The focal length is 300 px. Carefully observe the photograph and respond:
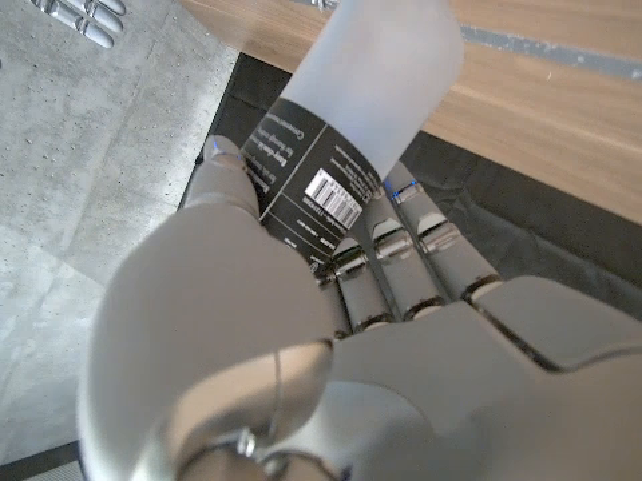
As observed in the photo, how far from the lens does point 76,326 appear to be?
1.055 m

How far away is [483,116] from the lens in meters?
0.393

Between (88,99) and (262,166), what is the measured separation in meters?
0.959

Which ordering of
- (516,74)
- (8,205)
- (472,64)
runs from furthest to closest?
(8,205), (472,64), (516,74)

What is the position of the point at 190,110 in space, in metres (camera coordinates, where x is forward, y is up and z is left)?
(0.989, 0.384, 0.415)

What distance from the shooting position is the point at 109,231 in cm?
98.6

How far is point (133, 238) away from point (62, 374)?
0.526m

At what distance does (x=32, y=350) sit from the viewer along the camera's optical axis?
0.989 meters

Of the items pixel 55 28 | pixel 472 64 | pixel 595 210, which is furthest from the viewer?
pixel 55 28

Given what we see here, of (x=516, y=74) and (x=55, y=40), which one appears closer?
(x=516, y=74)

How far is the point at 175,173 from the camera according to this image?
1048 mm

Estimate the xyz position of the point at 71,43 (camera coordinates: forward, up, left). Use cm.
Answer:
(74.2, 42.5, 58.2)

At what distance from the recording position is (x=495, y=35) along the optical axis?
26.4cm

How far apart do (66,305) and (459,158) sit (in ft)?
3.984

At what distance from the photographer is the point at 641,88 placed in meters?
0.220

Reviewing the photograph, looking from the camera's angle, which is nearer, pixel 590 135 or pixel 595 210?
pixel 590 135

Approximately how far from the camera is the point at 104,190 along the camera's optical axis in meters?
0.926

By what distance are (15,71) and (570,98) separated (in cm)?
102.2

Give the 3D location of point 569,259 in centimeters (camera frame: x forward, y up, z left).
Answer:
(41.9, -2.6, -36.6)

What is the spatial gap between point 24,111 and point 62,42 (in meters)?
0.172

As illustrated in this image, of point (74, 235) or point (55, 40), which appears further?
point (74, 235)

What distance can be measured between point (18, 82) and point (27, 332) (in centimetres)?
66.9

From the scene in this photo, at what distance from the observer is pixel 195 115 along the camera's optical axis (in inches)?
39.64
